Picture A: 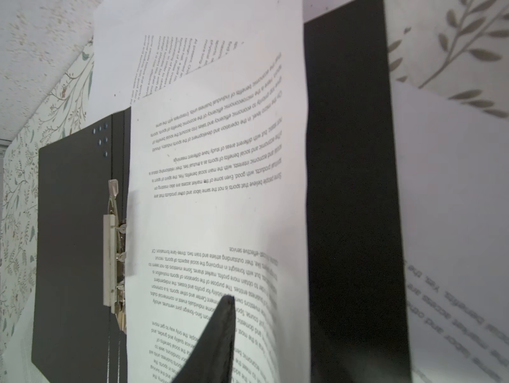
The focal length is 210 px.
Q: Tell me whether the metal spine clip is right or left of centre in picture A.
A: Left
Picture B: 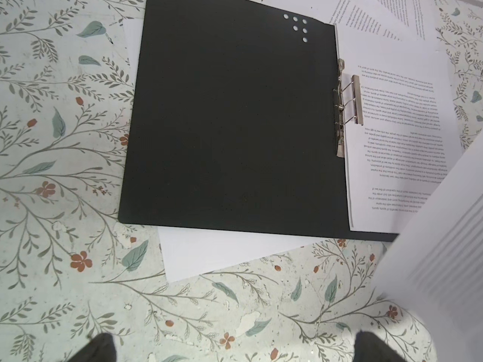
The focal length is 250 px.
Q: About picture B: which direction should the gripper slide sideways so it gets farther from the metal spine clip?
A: Left
